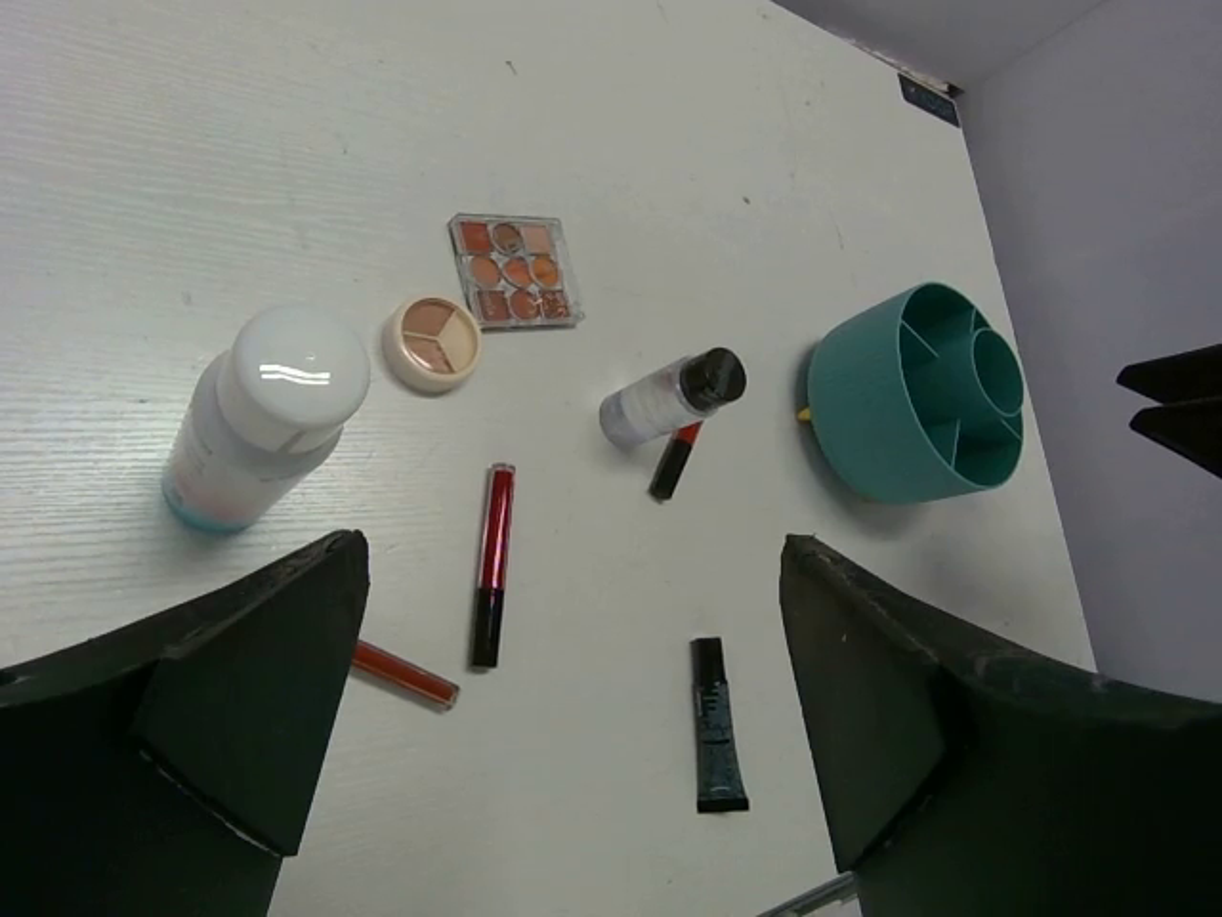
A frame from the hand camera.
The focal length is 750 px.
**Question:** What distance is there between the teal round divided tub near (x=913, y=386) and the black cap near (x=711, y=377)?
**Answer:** 191mm

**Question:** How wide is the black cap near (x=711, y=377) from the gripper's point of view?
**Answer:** 34mm

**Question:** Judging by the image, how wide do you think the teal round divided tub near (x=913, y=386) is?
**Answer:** 142mm

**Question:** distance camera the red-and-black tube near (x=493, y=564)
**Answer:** 378mm

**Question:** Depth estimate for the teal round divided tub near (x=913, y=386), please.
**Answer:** 494mm

